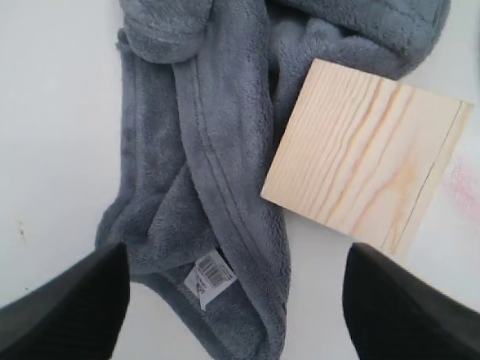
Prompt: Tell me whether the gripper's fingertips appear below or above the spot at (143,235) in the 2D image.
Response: below

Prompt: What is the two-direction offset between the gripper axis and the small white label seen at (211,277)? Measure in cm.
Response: left 1.5, down 10.4

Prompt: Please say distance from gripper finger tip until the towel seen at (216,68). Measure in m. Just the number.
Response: 0.183

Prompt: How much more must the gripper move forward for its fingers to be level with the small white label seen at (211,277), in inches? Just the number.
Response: 6.4

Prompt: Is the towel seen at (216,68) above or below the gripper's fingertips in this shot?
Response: above

